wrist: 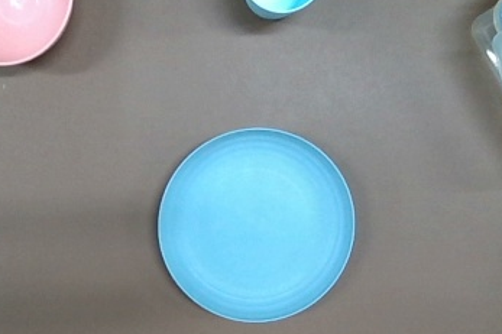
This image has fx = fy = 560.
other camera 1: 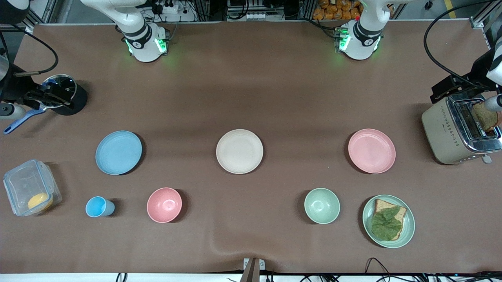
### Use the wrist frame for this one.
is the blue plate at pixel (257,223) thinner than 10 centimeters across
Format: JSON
{"estimate": false}

